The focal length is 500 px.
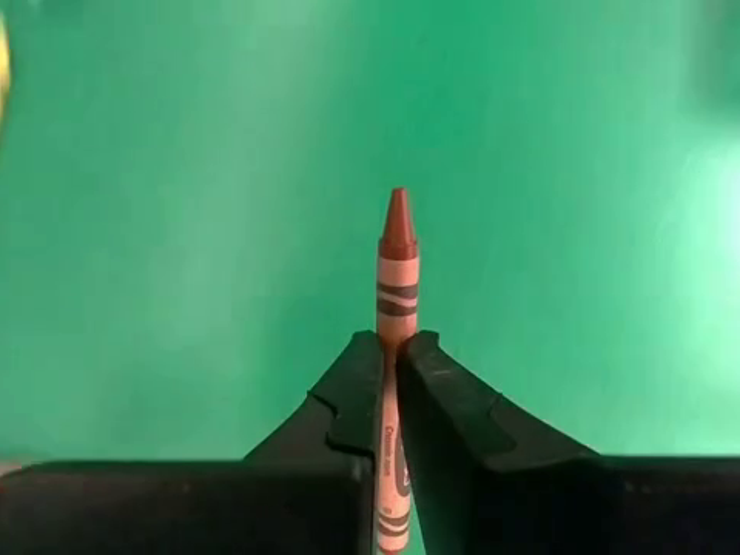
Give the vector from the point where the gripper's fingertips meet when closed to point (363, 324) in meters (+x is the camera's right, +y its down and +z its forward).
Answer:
(-0.009, 0.001, 0.087)

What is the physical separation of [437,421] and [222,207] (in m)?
0.141

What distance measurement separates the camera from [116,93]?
187mm

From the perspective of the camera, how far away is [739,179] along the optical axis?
24.3 cm

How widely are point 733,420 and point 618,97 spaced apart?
0.503 ft

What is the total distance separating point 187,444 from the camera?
178mm

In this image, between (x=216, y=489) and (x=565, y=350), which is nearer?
(x=216, y=489)

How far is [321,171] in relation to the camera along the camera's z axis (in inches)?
7.88

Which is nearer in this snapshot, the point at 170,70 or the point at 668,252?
the point at 170,70

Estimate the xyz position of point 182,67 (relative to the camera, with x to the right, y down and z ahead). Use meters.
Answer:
(-0.074, -0.083, 0.193)

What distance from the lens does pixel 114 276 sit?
17.9 centimetres

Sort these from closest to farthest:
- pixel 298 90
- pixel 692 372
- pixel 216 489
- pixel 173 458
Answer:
pixel 216 489 < pixel 173 458 < pixel 298 90 < pixel 692 372

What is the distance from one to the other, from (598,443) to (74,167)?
9.22 inches

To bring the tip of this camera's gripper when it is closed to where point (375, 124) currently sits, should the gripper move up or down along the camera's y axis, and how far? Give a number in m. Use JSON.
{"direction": "up", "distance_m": 0.081}

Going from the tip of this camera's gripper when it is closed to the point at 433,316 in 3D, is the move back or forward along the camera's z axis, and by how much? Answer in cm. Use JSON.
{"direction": "forward", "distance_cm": 9.4}

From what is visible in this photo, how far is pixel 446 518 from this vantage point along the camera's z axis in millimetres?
75

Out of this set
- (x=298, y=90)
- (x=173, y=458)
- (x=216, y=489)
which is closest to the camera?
(x=216, y=489)

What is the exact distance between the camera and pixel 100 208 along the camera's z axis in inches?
7.12

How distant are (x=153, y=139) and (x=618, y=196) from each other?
0.652 ft

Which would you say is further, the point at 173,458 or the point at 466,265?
the point at 466,265

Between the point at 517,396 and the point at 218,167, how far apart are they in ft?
0.493

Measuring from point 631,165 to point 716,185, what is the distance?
0.149ft

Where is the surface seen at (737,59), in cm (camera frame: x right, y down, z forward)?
(18.1, -10.7, 25.1)

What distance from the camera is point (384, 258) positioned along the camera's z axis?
97 mm

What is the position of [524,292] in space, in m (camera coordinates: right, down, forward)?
(0.065, 0.006, 0.213)

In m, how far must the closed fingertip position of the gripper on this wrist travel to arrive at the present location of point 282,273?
0.094

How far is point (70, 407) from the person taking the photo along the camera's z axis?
0.171m
